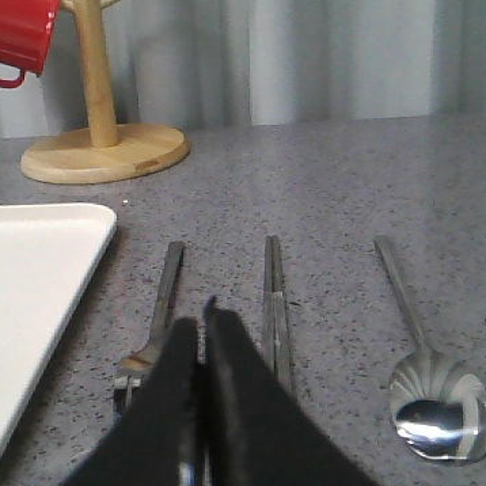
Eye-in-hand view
Q: How far ahead of the fingertips is the fork @ (136,365), measured along the gripper's pointing direction?
A: Counting only the direction the gripper points, the fork @ (136,365) is ahead of the jaw tips by 13.1 centimeters.
Q: Left or right: which way must the jaws travel to line up with the fork @ (136,365)?
A: In this image, the fork @ (136,365) sits on the gripper's left.
Q: As seen by the hand camera, should the hand move up or down to line up on the fork @ (136,365)?
A: To face the fork @ (136,365) head-on, the arm should shift in its camera frame down.
